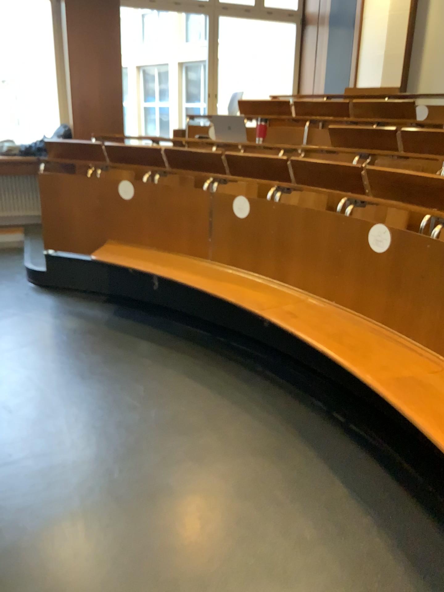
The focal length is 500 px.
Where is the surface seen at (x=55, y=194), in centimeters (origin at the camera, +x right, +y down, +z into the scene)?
(-137, -79, 411)

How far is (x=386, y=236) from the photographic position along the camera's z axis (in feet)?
7.79

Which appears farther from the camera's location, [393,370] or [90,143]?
[90,143]

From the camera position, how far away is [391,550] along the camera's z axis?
1815 millimetres

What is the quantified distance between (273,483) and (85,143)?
3.12m

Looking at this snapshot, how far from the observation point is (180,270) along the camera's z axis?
339 cm

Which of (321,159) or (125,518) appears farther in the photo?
(321,159)

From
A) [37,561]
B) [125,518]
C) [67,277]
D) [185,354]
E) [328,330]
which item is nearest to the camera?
[37,561]

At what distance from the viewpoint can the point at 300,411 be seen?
8.66 feet

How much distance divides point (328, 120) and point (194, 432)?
3134mm

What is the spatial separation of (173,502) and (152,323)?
1.80 meters

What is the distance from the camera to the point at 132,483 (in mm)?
2098

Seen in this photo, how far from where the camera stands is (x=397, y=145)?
331cm

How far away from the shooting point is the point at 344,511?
6.52ft

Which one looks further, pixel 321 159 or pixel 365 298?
pixel 321 159

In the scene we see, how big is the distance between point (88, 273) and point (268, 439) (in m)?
2.43

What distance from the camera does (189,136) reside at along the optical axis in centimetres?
436

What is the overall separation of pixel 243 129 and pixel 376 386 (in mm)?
2904

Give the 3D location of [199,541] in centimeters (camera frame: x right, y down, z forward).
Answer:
(-8, 92, 183)

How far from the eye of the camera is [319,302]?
282cm

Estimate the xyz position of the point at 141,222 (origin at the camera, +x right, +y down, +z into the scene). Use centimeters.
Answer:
(-62, -52, 383)

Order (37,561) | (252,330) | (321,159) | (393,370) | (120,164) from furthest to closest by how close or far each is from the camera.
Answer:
(120,164) > (252,330) > (321,159) > (393,370) > (37,561)

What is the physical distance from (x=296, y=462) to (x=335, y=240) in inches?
46.2
